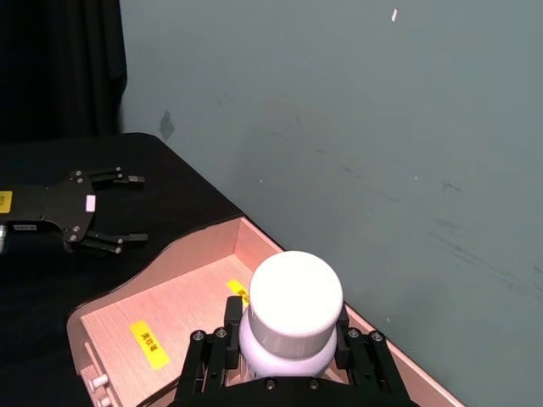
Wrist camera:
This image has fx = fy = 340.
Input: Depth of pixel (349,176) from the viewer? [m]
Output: It's roughly 0.449 m from the lens.
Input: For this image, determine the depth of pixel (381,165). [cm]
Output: 41.0 cm, roughly.
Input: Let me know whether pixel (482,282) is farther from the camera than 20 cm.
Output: Yep
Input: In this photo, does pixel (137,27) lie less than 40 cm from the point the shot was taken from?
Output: Nope
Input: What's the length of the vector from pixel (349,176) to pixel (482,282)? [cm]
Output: 19.5 cm
